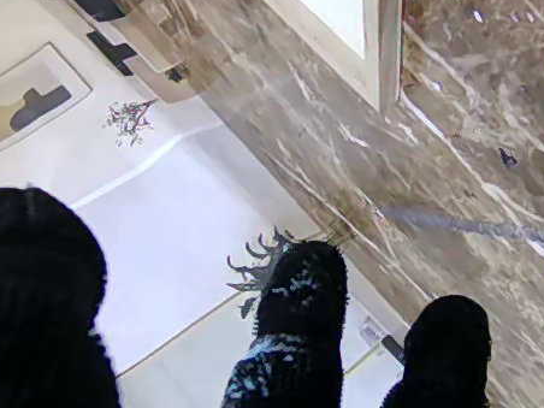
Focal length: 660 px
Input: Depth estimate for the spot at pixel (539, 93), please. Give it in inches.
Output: 8 in.
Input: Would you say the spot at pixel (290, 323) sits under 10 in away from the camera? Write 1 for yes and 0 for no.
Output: 1
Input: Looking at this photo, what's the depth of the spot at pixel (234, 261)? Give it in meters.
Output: 0.55 m.
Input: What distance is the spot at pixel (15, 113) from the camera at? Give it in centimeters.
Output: 67 cm.
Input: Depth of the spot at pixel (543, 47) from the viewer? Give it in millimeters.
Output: 191 mm.
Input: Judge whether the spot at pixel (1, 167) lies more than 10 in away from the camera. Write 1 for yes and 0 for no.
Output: 1
